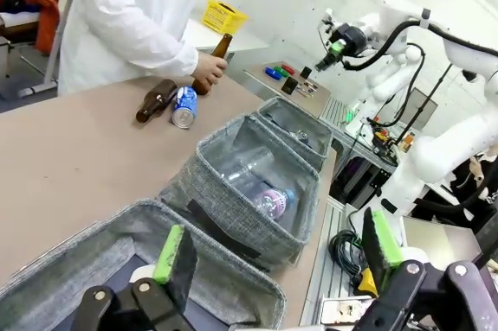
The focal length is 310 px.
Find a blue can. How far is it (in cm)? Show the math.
Location: (185, 106)
Edges: (174, 105), (196, 110)
Size in pixels = √((196 - 174)² + (110 - 105)²) = 23 px
True size ≈ 5.2 cm
Depth = focal length × true size / size in pixels = 310 × 5.2 / 23 = 70.1 cm
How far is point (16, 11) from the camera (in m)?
1.333
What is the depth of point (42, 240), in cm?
30.4
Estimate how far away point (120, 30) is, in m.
0.616
